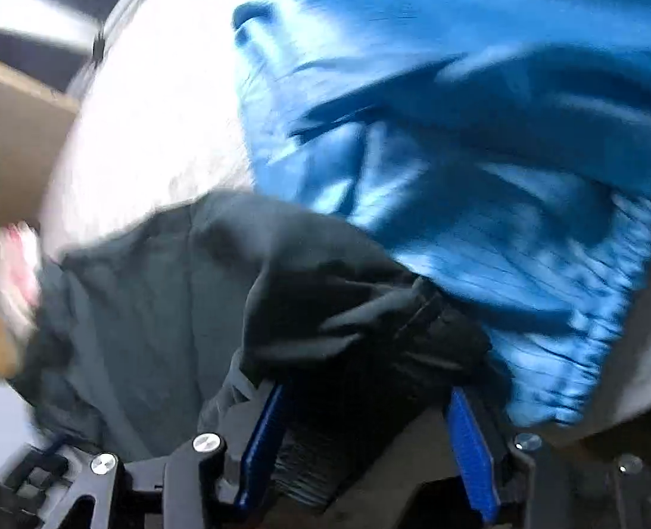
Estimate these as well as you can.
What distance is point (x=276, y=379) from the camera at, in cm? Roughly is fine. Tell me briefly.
Point (x=276, y=379) is at a depth of 11 centimeters.

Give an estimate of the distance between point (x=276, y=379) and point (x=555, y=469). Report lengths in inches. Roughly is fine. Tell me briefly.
From point (x=276, y=379) to point (x=555, y=469) it is 3 inches.

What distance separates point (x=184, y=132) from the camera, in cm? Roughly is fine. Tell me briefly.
Relative to the camera, point (x=184, y=132) sits at a depth of 26 centimeters.

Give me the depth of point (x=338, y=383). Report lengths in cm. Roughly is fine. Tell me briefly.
The camera sees point (x=338, y=383) at a depth of 11 centimeters.

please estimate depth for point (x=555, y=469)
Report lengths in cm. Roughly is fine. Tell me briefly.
The distance between the lens and point (x=555, y=469) is 6 centimeters.

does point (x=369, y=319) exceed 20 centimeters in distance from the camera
No

